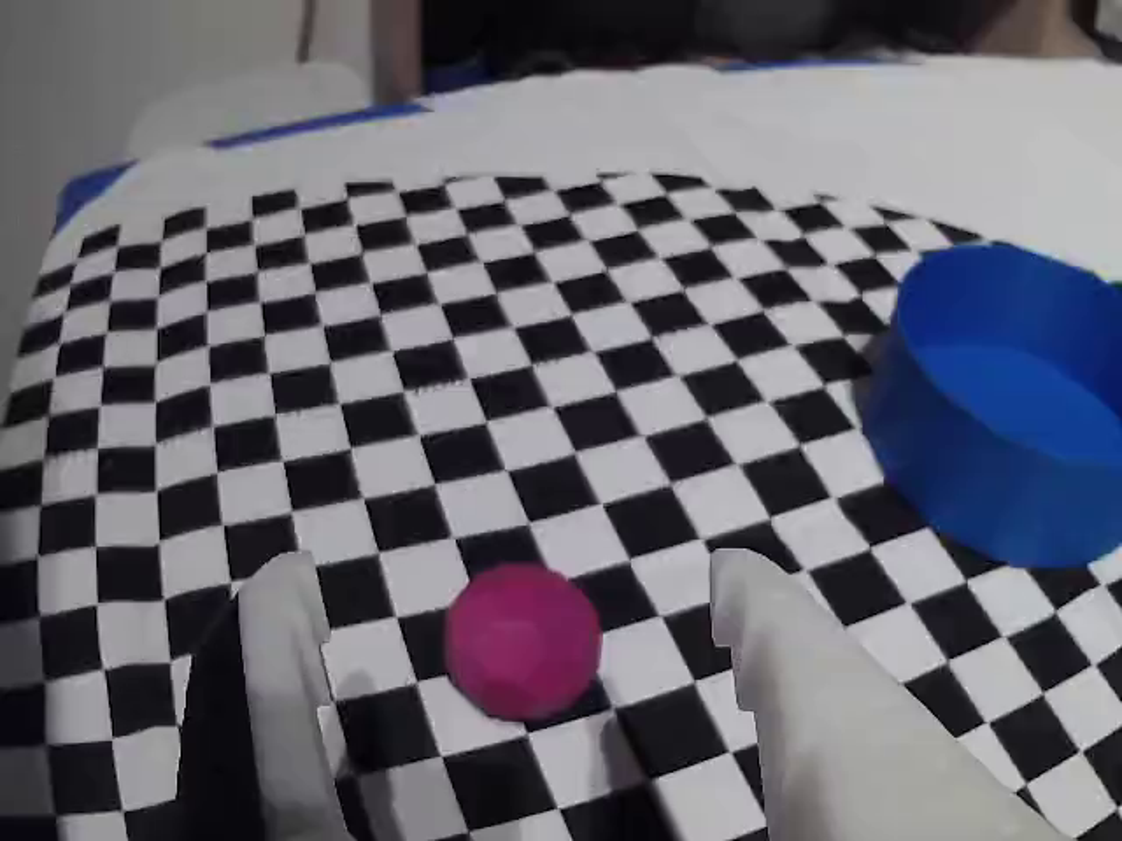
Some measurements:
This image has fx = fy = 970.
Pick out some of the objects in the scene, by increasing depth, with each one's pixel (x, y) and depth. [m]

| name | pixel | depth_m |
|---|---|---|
| magenta faceted ball | [523, 643] | 0.190 |
| blue round container | [993, 402] | 0.294 |

